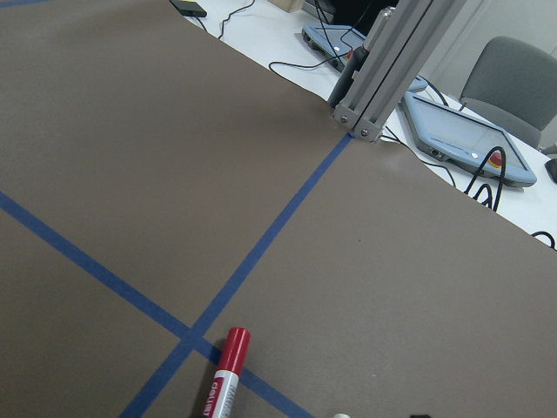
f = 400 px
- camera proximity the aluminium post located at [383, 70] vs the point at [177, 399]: The point at [177, 399]
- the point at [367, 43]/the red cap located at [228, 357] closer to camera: The red cap located at [228, 357]
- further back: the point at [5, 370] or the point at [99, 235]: The point at [99, 235]
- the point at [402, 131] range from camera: 34.1 in
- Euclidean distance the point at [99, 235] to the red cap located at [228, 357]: 5.1 in
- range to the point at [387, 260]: 15.6 in
